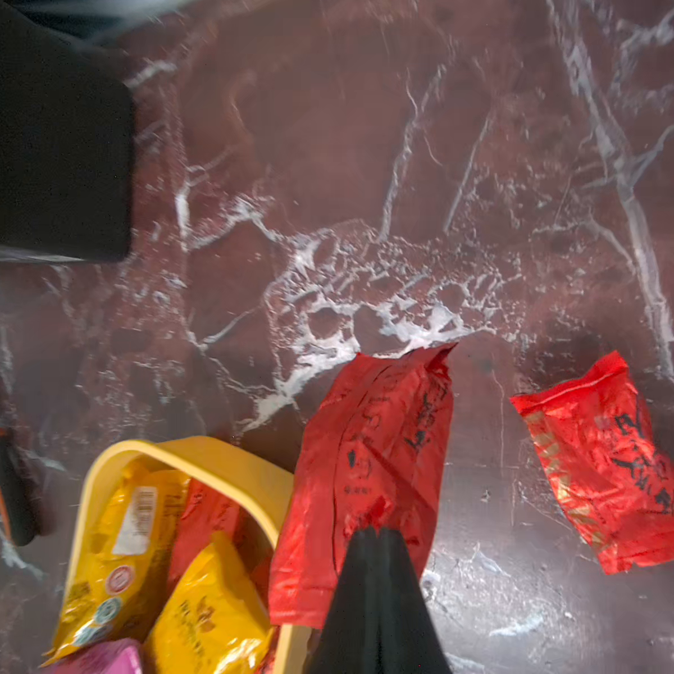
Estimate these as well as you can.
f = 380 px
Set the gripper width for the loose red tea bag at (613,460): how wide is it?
I'd put it at 4.9 cm.
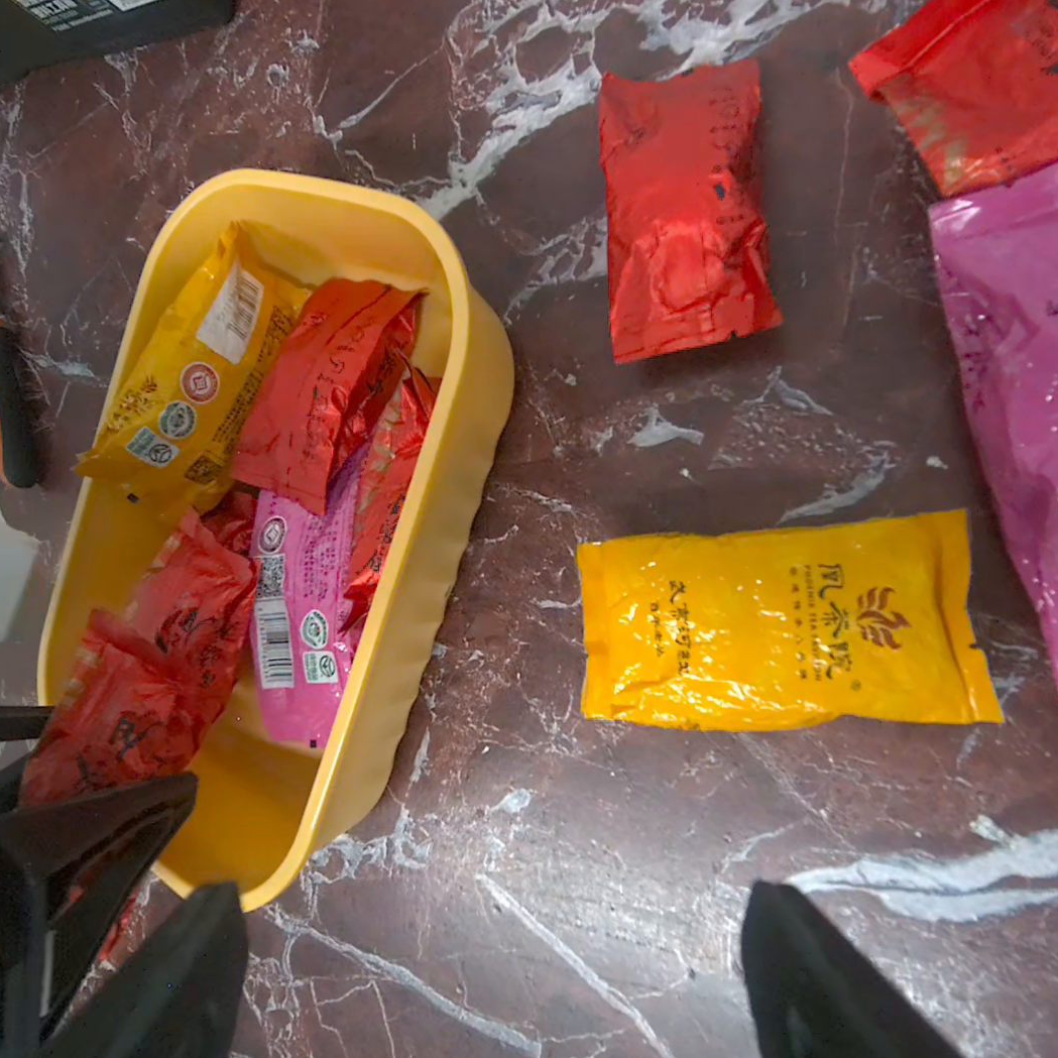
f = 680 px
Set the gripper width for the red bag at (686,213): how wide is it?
I'd put it at 4.8 cm.
